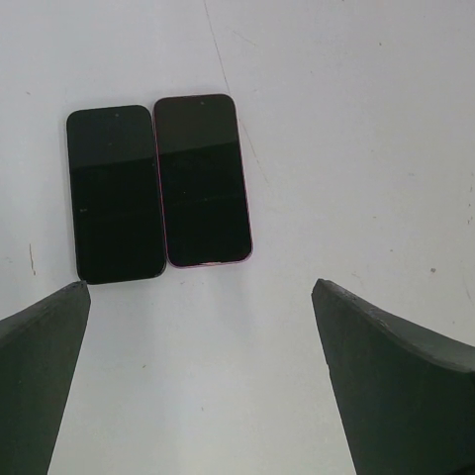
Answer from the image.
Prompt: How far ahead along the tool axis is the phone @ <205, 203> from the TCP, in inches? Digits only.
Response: 6.1

